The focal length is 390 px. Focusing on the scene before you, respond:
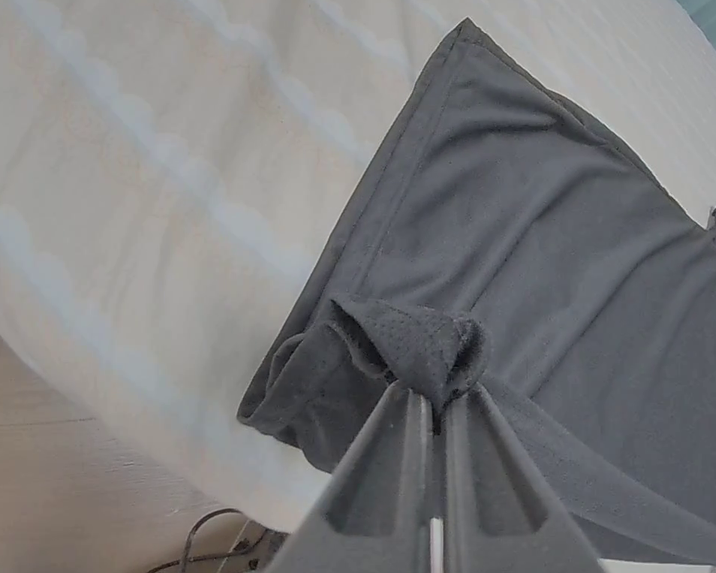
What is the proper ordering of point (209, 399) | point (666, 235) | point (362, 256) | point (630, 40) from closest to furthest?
1. point (209, 399)
2. point (362, 256)
3. point (666, 235)
4. point (630, 40)

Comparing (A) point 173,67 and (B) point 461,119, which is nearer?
(A) point 173,67

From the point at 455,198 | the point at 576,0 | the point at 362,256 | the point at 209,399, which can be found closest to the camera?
the point at 209,399

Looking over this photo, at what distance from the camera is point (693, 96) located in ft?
1.570

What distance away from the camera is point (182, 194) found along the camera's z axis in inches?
6.55

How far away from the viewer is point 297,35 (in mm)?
206

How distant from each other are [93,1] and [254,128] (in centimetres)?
11.9

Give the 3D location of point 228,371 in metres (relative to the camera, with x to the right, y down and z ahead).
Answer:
(-0.053, 0.036, 0.165)

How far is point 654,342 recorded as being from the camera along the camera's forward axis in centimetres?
26.7

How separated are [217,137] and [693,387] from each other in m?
0.417

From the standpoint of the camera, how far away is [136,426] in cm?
15.7

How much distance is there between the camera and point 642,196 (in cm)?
30.3

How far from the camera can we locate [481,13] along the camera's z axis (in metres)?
0.281

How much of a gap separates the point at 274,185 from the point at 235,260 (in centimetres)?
4.2

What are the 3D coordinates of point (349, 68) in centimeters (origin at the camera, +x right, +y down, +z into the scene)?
(-0.9, -13.3, 21.8)

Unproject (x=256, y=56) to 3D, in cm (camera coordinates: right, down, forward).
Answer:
(-6.1, -12.2, 18.9)

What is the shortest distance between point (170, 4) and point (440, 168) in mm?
186

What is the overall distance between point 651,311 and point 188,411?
1.080 feet

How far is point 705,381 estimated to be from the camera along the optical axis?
29.0 cm

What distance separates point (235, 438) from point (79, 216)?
110mm

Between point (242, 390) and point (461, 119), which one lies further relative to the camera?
point (461, 119)

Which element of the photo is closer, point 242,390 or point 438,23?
point 242,390

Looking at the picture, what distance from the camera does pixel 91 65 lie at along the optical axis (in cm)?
15.4
